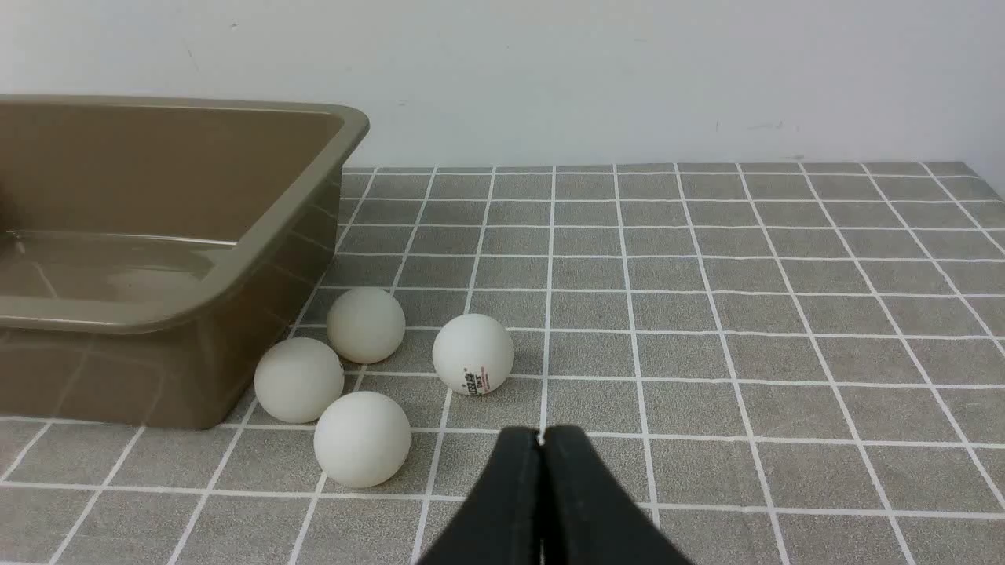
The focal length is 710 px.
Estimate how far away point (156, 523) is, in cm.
29.8
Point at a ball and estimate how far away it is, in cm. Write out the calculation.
Position in the image: (361, 432)
Endpoints: (313, 439), (410, 439)
Size in the image = 410 - 313 = 97 px
True size: about 3.9 cm
Depth = focal length * true size / size in the image = 710 * 3.9 / 97 = 28.5 cm
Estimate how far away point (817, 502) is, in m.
0.299
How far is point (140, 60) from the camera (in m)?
0.529
